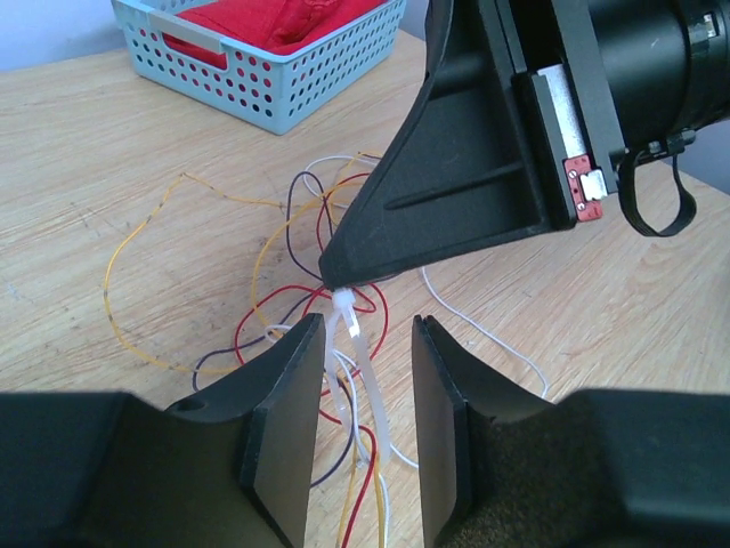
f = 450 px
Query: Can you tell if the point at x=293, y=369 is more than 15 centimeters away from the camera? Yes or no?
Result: No
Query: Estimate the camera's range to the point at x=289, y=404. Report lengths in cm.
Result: 8.8
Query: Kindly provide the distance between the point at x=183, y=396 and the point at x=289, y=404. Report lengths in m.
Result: 0.196
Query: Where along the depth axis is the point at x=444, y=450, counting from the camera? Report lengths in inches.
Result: 3.3
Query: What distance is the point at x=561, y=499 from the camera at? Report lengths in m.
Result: 0.041
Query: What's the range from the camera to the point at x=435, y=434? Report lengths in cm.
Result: 9.6
